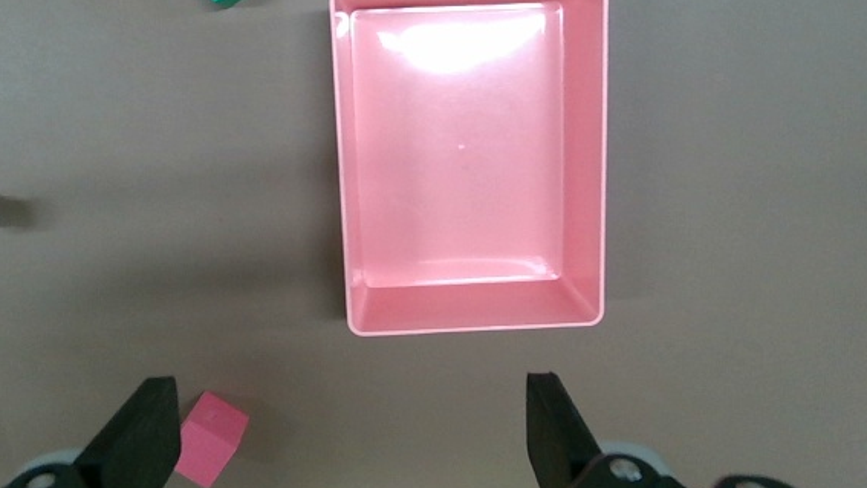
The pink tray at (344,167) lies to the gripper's left.
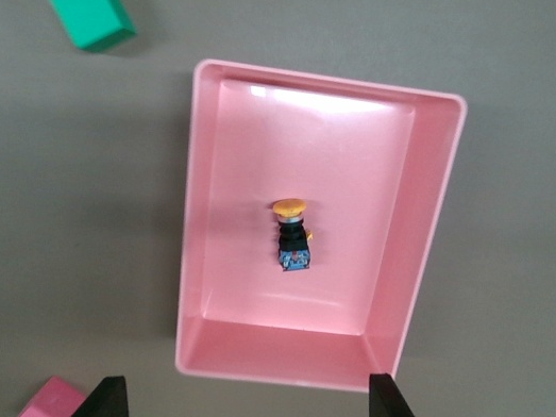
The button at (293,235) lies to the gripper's right.
